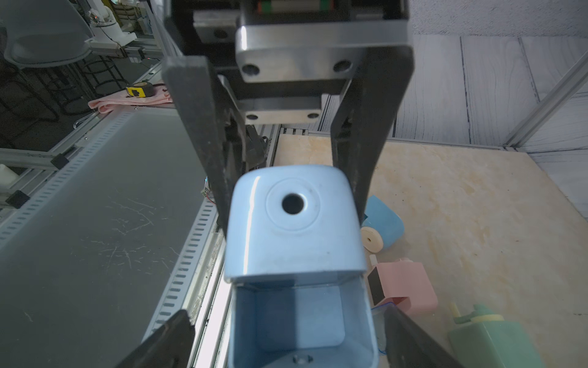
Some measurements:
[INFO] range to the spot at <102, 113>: 60.1 cm
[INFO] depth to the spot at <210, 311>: 32.4 cm
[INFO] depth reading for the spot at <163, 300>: 32.8 cm
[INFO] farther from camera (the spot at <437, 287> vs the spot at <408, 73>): the spot at <437, 287>
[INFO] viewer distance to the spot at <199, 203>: 43.5 cm
